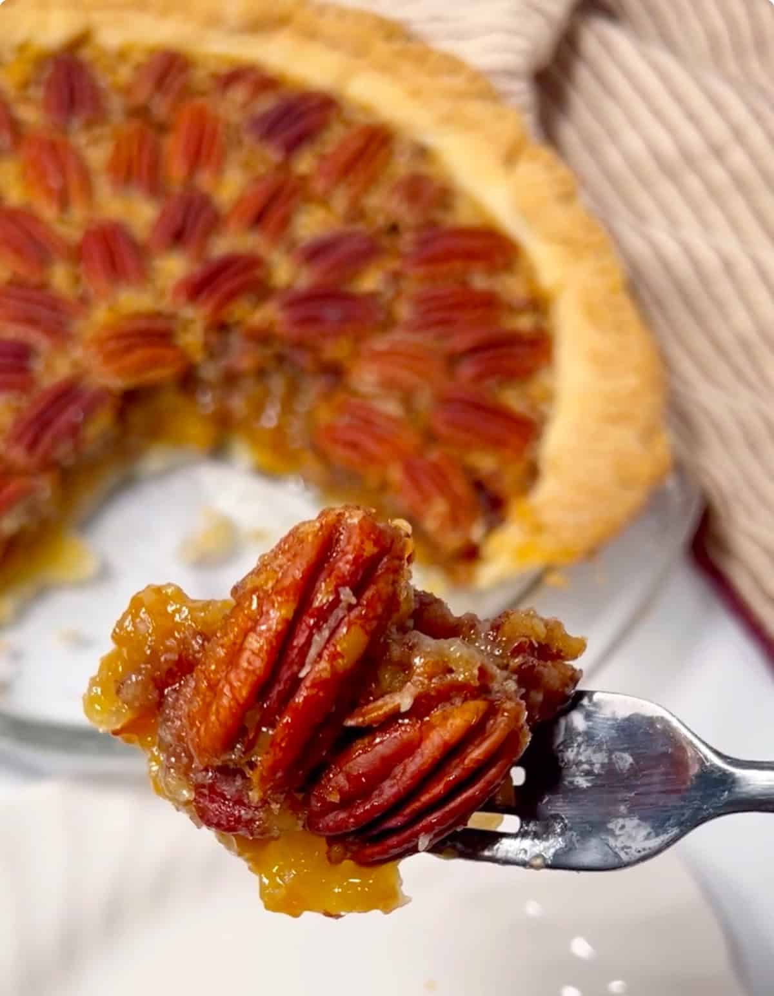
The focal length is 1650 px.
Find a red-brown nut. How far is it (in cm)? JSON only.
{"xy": [297, 640], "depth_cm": 18.2}
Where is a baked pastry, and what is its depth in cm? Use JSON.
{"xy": [327, 710], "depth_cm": 18.0}
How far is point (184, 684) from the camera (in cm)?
18.9
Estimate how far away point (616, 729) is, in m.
0.202
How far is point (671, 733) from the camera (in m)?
0.201
